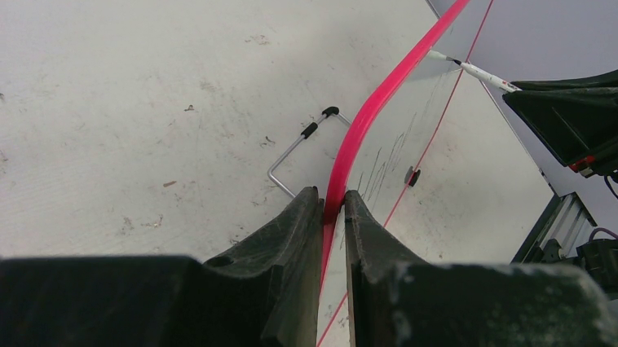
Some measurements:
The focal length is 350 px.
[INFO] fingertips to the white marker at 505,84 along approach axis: 17.3 cm
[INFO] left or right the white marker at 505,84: right
